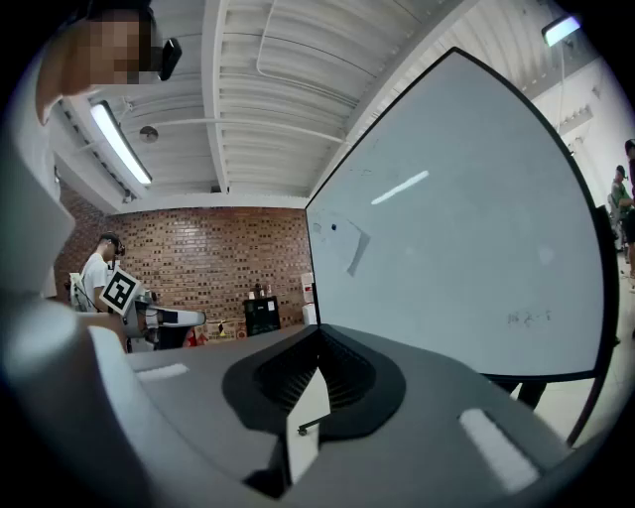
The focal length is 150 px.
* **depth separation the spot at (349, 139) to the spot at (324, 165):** 0.52 m.
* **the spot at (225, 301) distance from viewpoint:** 1.92 m.
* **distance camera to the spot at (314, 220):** 1.02 m.
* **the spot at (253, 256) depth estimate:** 2.21 m.
